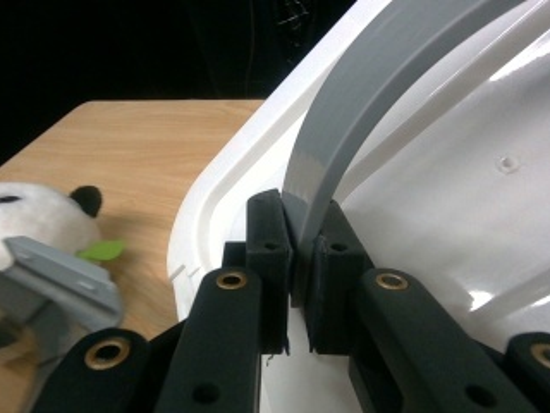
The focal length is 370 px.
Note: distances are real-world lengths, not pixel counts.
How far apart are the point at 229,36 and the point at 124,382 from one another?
153.7 centimetres

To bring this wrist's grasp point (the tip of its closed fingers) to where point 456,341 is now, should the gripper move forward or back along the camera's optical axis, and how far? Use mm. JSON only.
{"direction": "back", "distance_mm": 55}

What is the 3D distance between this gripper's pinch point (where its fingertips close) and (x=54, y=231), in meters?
0.198

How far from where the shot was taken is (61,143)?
528mm

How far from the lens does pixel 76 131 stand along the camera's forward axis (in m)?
0.546

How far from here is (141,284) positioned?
0.941ft

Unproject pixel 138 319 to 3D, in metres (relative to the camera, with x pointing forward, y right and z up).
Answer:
(0.264, -0.099, -0.082)

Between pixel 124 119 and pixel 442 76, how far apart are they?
0.487 metres

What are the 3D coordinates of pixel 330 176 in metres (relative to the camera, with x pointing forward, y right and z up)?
(0.079, 0.012, 0.006)

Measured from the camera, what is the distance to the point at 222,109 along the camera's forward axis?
0.460m

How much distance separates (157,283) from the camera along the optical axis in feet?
0.934

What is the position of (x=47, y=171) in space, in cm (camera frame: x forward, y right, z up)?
(47.7, -30.3, 4.7)

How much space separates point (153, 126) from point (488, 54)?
0.425 metres

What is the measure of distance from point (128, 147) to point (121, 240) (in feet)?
0.562

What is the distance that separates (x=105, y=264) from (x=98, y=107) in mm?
373

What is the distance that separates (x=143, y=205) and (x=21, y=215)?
0.139 metres

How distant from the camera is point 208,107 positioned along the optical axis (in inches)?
18.78

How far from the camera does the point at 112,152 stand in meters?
0.463

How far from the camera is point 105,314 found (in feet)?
0.546

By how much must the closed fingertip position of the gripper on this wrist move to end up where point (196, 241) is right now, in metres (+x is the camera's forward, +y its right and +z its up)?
(0.040, -0.034, -0.008)

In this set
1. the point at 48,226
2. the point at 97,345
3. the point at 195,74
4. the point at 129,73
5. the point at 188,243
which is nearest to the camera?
the point at 97,345

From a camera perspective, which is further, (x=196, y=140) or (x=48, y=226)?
(x=196, y=140)

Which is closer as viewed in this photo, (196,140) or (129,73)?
(196,140)

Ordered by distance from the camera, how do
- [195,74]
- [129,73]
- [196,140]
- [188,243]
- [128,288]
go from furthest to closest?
[195,74], [129,73], [196,140], [128,288], [188,243]

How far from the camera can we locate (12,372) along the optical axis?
0.849 ft

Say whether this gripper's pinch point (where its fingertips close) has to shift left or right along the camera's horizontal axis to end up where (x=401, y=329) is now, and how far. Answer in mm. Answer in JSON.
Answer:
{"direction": "right", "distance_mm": 18}

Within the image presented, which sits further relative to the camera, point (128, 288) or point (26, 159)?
point (26, 159)
